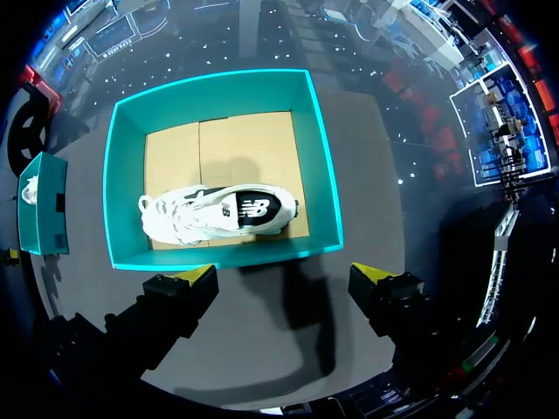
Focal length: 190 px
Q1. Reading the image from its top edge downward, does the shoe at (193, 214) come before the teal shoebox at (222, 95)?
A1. no

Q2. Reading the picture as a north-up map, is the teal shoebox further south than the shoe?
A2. no

